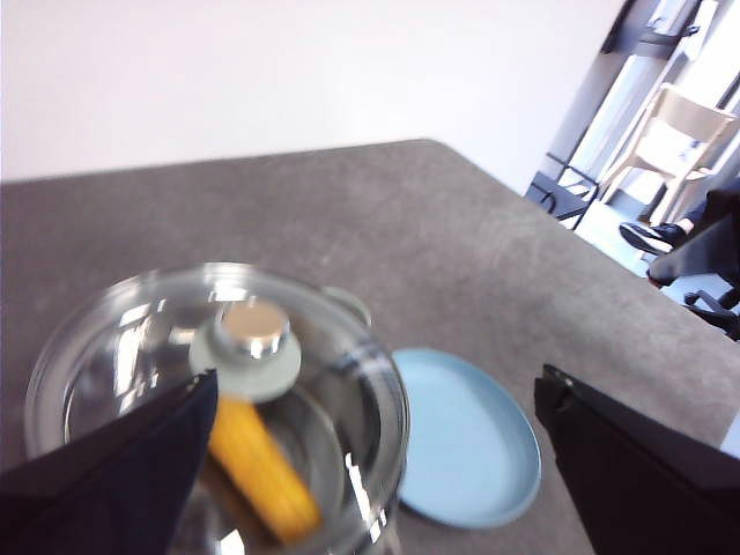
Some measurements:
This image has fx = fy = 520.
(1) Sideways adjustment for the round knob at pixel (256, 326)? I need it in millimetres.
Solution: 77 mm to the left
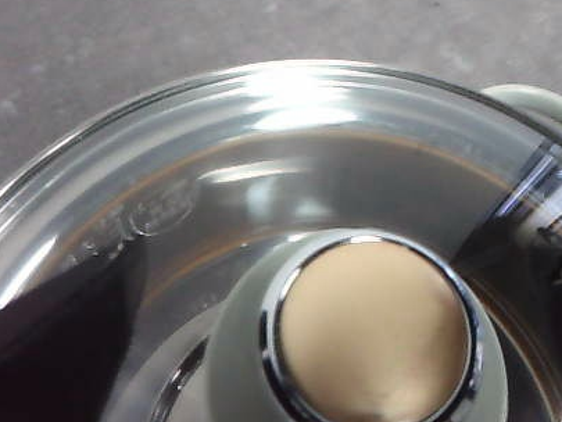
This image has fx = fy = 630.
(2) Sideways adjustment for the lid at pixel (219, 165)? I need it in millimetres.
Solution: 42 mm to the left
